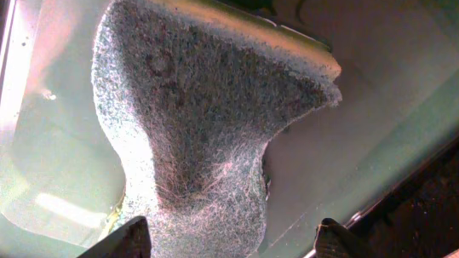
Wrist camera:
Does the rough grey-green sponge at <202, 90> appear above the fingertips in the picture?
yes
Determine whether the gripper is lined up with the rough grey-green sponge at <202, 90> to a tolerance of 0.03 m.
no
